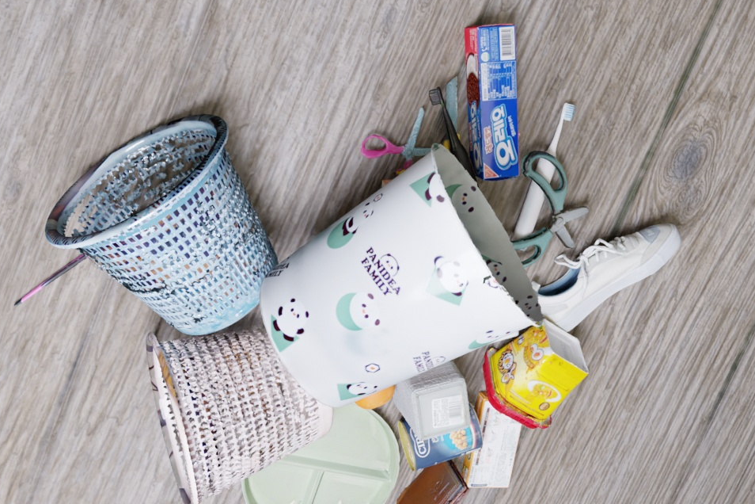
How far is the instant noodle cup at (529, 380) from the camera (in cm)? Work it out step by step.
Opposite edges: (562, 329), (499, 411)
Physical size ~ 15.0 cm
Apparent size = sqrt((562 - 499)**2 + (411 - 329)**2) = 103 px
Focal length ~ 730 px
Depth = focal length * physical size / apparent size = 730 * 15.0 / 103 = 106.3 cm
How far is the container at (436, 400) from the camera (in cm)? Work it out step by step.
Opposite edges: (398, 410), (465, 381)
Physical size ~ 10.4 cm
Apparent size = sqrt((465 - 398)**2 + (410 - 381)**2) = 73 px
Depth = focal length * physical size / apparent size = 730 * 10.4 / 73 = 104.0 cm
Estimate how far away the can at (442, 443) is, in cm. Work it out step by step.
Opposite edges: (400, 445), (481, 432)
Physical size ~ 12.1 cm
Apparent size = sqrt((481 - 400)**2 + (445 - 432)**2) = 82 px
Depth = focal length * physical size / apparent size = 730 * 12.1 / 82 = 107.7 cm
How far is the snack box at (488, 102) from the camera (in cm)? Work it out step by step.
Opposite edges: (489, 24), (493, 180)
Physical size ~ 21.2 cm
Apparent size = sqrt((493 - 489)**2 + (180 - 24)**2) = 156 px
Depth = focal length * physical size / apparent size = 730 * 21.2 / 156 = 99.2 cm
